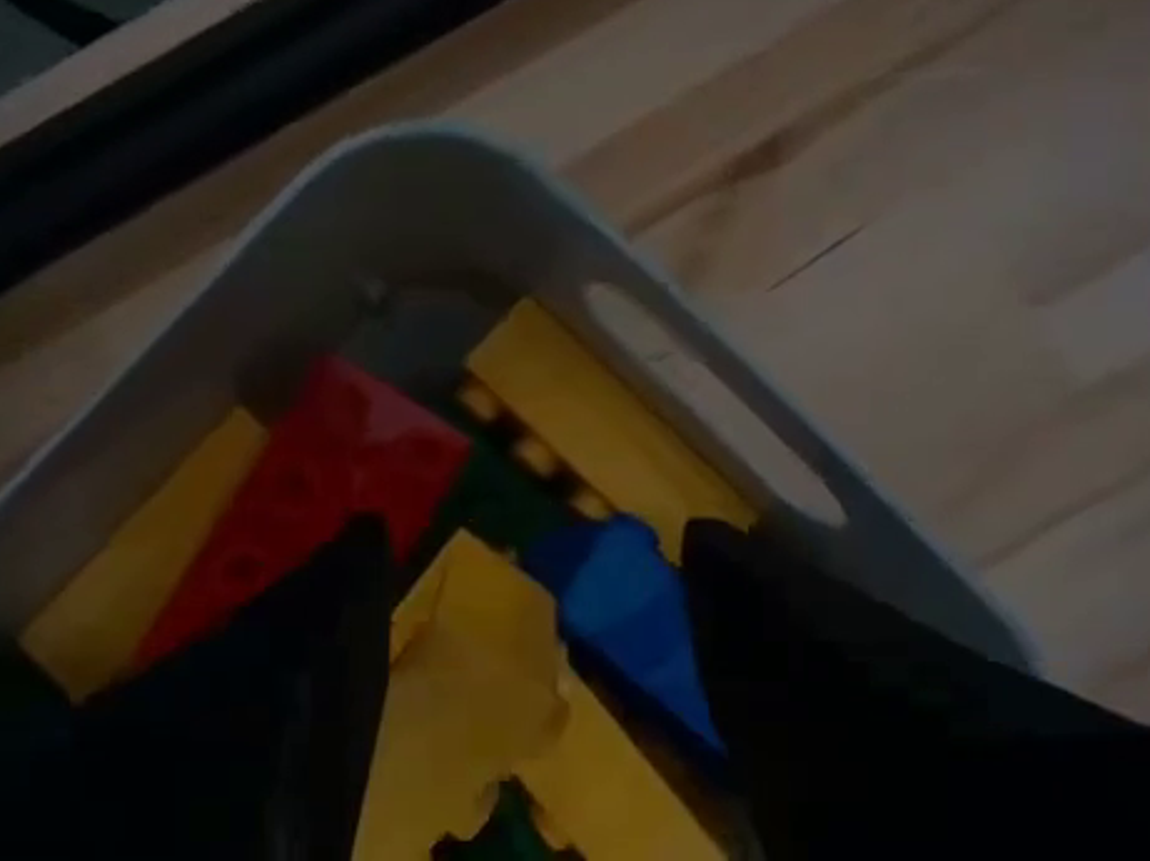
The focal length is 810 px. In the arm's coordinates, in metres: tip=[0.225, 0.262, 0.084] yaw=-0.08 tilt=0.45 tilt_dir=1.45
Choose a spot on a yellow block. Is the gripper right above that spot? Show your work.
Yellow block: pixel (470, 687)
Going straight down, the gripper lands at: (529, 546)
Error right in the picture: about -0.010 m
Error up in the picture: about -0.021 m
Picture right, in the arm's axes = (cos(yaw), sin(yaw)) = (cos(-0.08), sin(-0.08)) = (0.997, -0.080)
Picture up, in the arm's axes = (-sin(yaw), cos(yaw)) = (0.080, 0.997)
Move = error right * picture right + error up * picture up = -0.010 * (0.997, -0.080) + (-0.021) * (0.080, 0.997) = (-0.012, -0.020) m
Target = tip + move = (0.225, 0.262) + (-0.012, -0.020) = (0.213, 0.242) m
Length of the move = sqrt((-0.012)^2 + (-0.020)^2) = 0.023 m
Lined up (within 0.02 m)? 0.023 >= 0.02, so no
